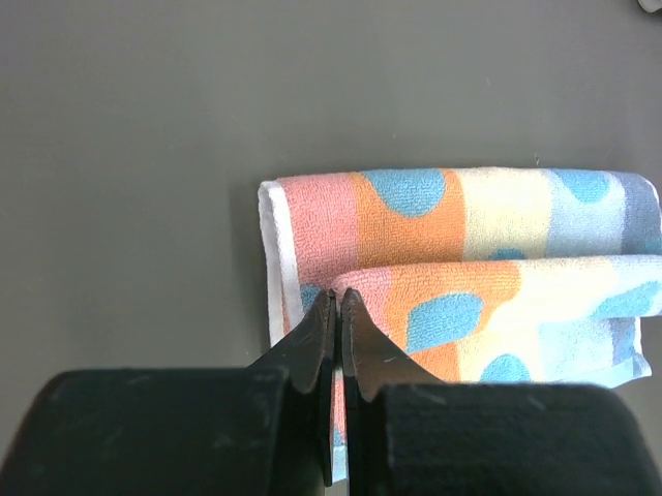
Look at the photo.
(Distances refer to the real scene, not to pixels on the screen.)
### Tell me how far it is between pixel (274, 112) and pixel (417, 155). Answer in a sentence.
Measured point to point, pixel (274, 112) and pixel (417, 155) are 3 inches apart.

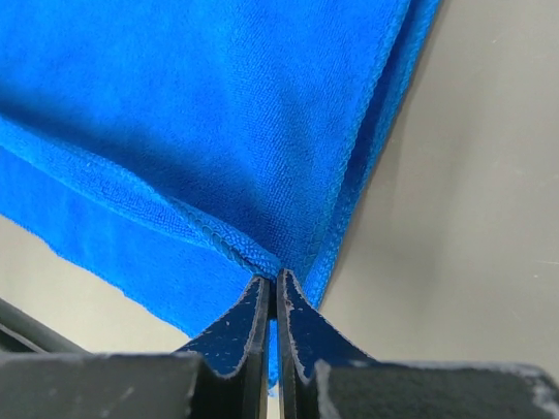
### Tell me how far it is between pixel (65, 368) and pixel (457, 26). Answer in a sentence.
Measured point to point, pixel (65, 368) and pixel (457, 26) are 7 inches apart.

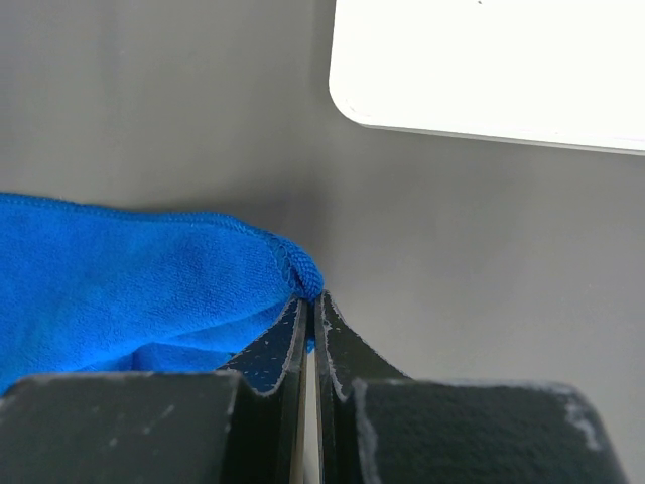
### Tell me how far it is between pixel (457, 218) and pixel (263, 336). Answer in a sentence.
Measured point to point, pixel (457, 218) and pixel (263, 336) are 6 inches apart.

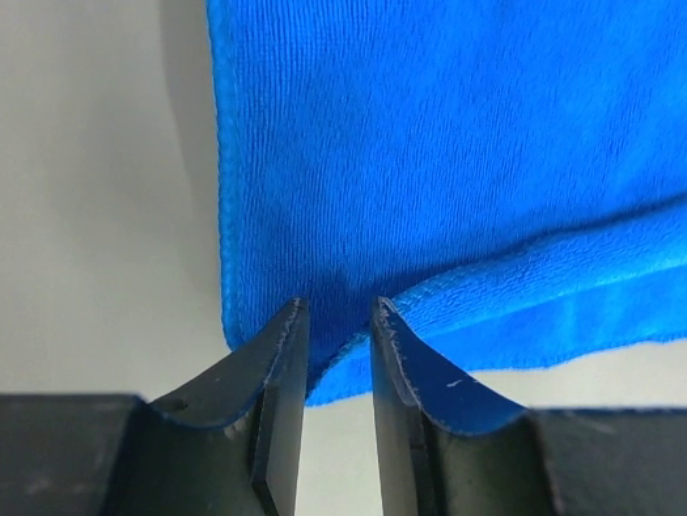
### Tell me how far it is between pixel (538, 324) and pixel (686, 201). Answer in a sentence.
Measured point to point, pixel (538, 324) and pixel (686, 201) are 3 inches apart.

